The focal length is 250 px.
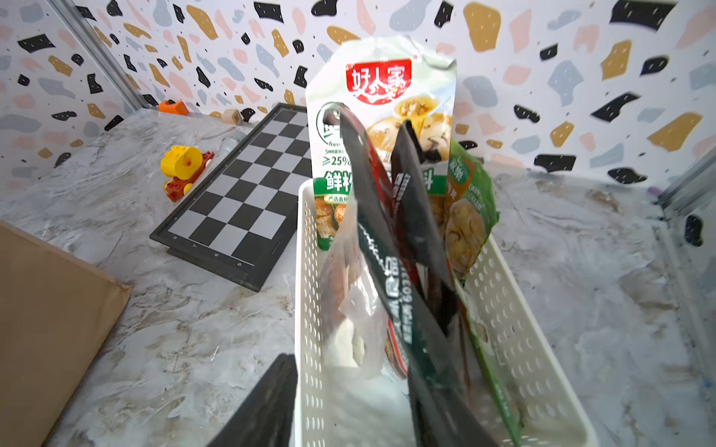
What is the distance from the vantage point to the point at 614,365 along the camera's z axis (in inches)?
10.28

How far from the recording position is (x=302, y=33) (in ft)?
1.428

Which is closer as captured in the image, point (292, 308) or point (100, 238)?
point (292, 308)

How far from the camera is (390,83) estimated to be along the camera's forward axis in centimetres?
29.2

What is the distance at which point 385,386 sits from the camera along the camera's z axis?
0.268m

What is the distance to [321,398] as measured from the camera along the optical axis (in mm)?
252

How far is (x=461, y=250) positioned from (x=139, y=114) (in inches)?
33.71

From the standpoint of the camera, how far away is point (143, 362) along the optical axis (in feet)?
1.013

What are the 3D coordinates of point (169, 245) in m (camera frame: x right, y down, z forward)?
(-0.259, 0.031, 0.354)

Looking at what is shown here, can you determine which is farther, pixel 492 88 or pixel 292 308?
pixel 492 88

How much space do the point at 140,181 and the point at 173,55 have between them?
0.939ft

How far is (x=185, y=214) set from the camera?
38.7 centimetres

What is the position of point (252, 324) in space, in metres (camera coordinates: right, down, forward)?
(-0.129, 0.123, 0.323)

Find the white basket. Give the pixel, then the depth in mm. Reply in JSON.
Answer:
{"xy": [308, 270], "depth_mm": 296}

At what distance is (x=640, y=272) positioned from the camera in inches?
12.25

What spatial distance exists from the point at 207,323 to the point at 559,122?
576mm

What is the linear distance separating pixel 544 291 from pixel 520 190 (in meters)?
0.160

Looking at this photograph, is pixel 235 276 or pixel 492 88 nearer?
pixel 235 276
